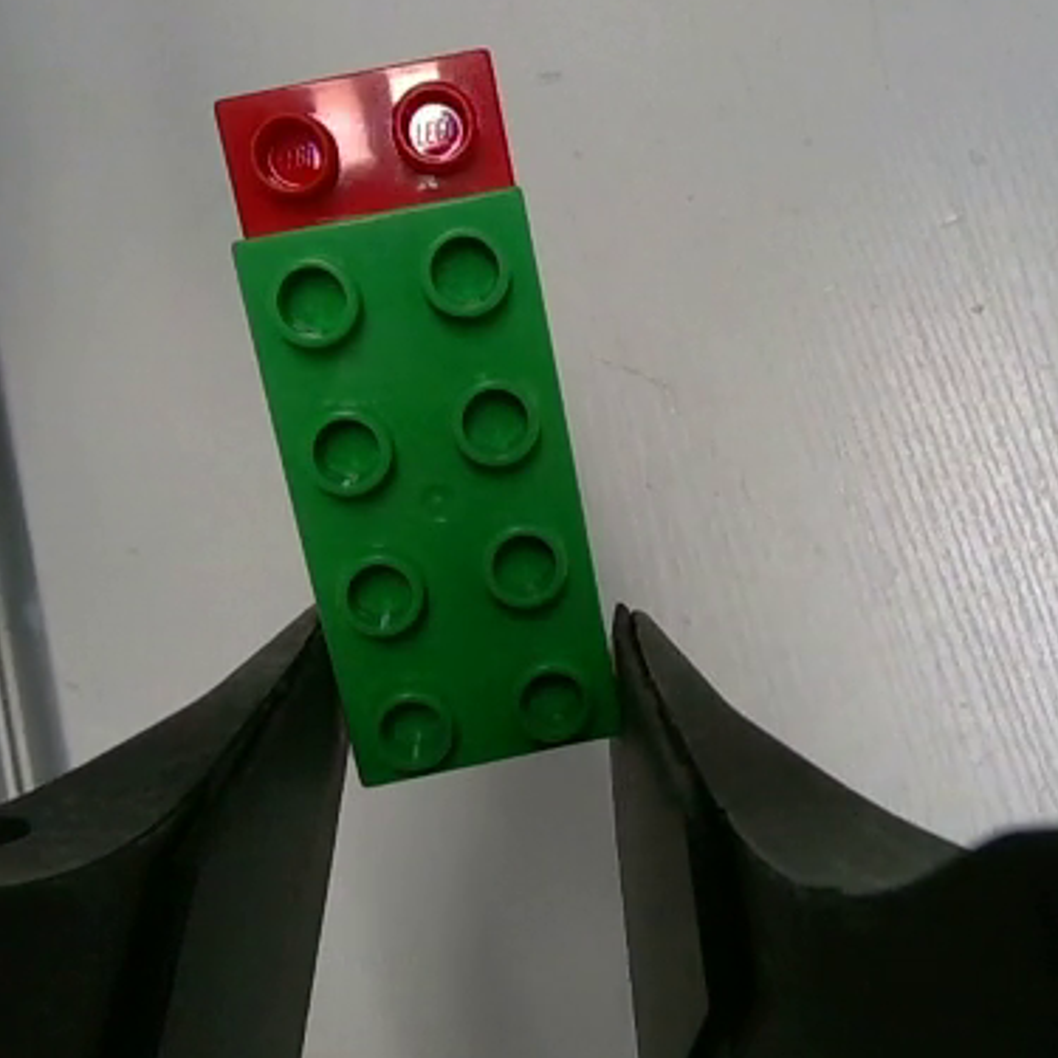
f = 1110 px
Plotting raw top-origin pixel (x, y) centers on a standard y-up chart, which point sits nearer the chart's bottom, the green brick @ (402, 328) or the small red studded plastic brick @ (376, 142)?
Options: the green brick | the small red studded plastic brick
the small red studded plastic brick
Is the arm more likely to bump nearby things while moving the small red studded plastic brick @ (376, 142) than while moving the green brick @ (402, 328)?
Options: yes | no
no
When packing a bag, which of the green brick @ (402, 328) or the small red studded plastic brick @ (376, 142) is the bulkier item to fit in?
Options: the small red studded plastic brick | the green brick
the green brick
